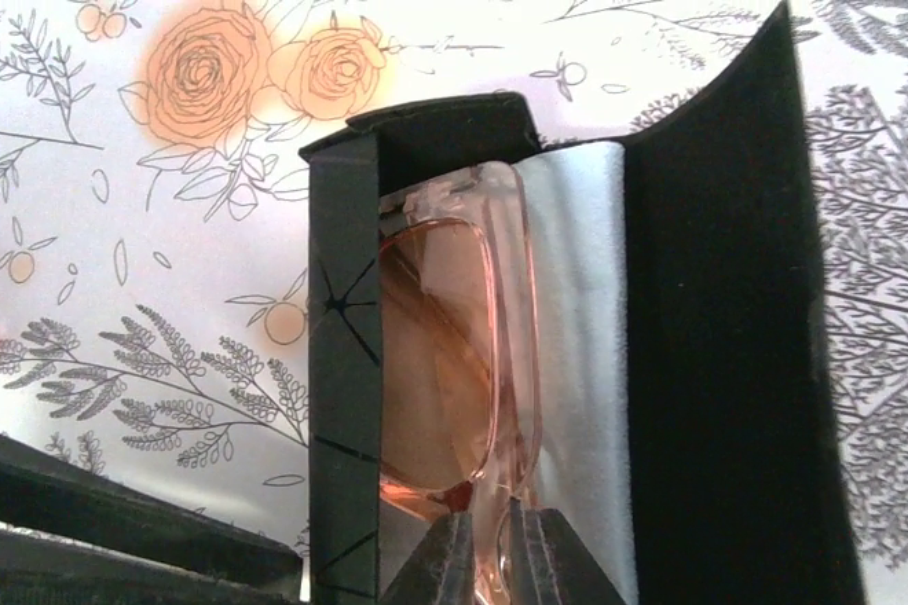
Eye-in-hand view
am i left of the black case seen at (x=731, y=344)
Return a boolean.
True

How far past the fingertips, in the pointing direction, is the black case seen at (x=731, y=344)?
Approximately 3.6cm

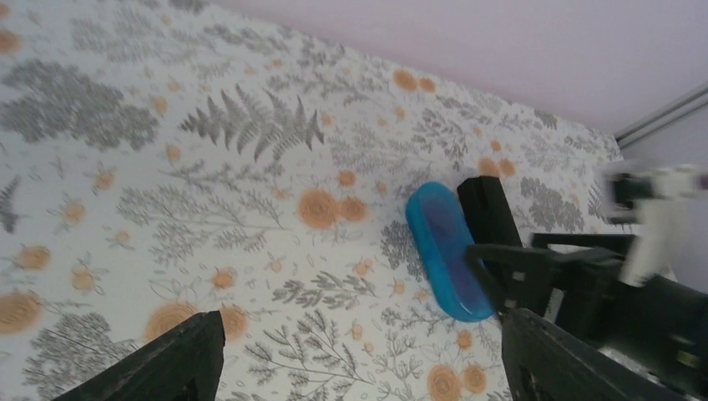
am i left of the case
Return a boolean.
True

How far past the fingertips, in the pointing direction, is the case?
Approximately 26.6cm

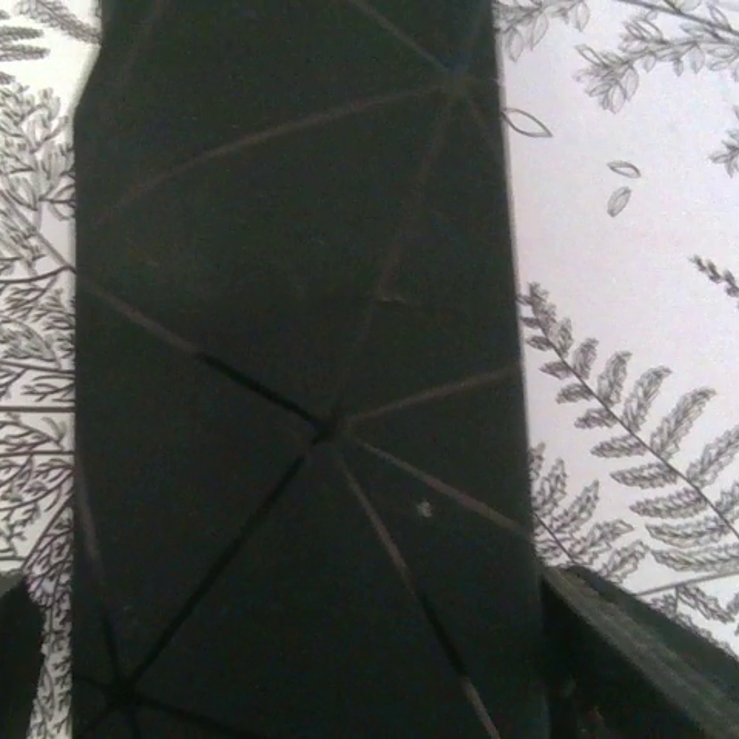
How far past the fingertips, in the pointing direction, is the black faceted case seen at (x=305, y=308)?
Approximately 1.5cm

